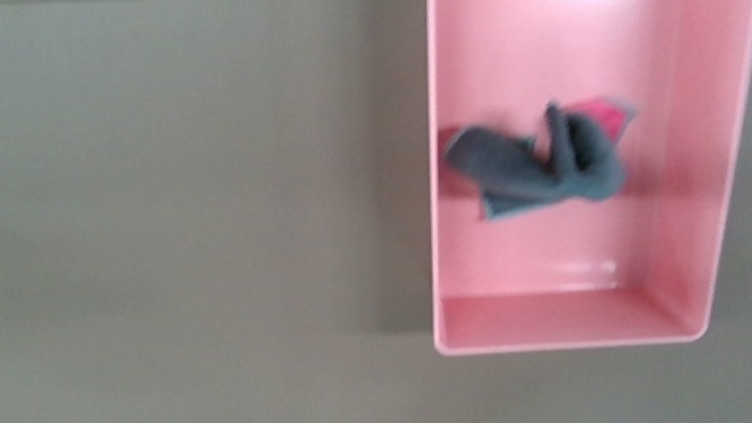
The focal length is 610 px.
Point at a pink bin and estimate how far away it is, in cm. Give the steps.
Position in the image: (641, 19)
Endpoints: (431, 145), (738, 139)
Size in pixels = sqrt((738 - 431)**2 + (145 - 139)**2) = 307 px
Physical size ~ 25.1 cm
Distance = focal length * physical size / size in pixels = 610 * 25.1 / 307 = 49.9 cm
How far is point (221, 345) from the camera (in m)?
0.633
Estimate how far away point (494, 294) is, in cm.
62.1
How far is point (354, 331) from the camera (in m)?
0.631
